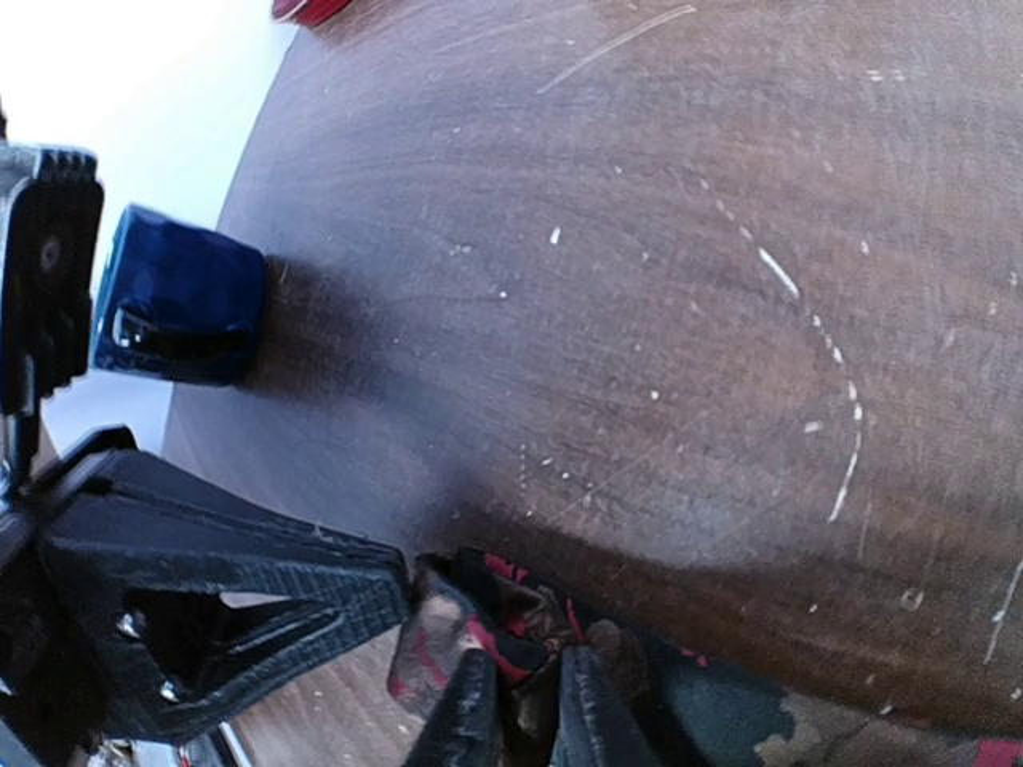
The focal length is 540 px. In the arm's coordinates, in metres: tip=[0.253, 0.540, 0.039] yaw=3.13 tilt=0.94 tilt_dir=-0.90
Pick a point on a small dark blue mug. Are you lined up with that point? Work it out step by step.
Small dark blue mug: pixel (183, 288)
Where the gripper would land if it went straight down: (585, 652)
Gap right in the image: about -0.183 m
Gap up in the image: about 0.132 m
Image right, in the arm's axes = (cos(yaw), sin(yaw)) = (cos(3.13), sin(3.13)) = (-1.000, 0.012)
Image up, in the arm's axes = (-sin(yaw), cos(yaw)) = (-0.012, -1.000)
Move = gap right * image right + gap up * image up = -0.183 * (-1.000, 0.012) + 0.132 * (-0.012, -1.000) = (0.181, -0.134) m
Goal = tip + move = (0.253, 0.540) + (0.181, -0.134) = (0.434, 0.406) m
Distance to move = sqrt(0.181^2 + (-0.134)^2) = 0.225 m
Lined up (within 0.02 m)? 0.225 >= 0.02, so no
